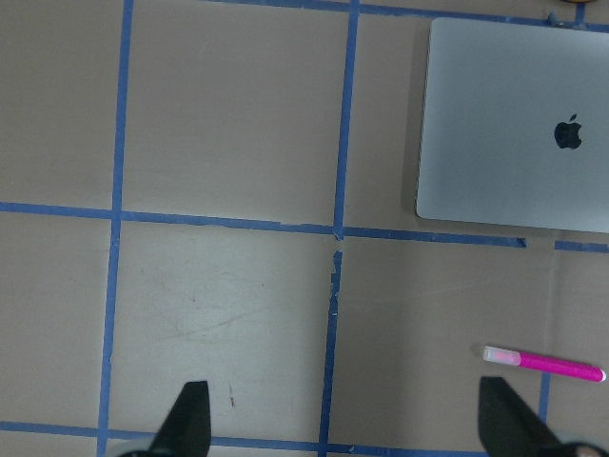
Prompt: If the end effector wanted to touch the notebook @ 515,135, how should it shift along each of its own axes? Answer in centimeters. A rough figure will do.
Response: 21 centimeters right / 13 centimeters up / 32 centimeters forward

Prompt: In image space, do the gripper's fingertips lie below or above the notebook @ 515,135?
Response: below

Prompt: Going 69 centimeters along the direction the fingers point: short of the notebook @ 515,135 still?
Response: no

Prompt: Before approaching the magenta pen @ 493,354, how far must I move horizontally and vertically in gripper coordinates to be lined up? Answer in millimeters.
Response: 189 millimeters right / 111 millimeters down

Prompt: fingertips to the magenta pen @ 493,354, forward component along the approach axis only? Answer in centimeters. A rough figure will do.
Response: approx. 31 centimeters

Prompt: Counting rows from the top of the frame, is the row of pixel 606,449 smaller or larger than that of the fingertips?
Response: larger

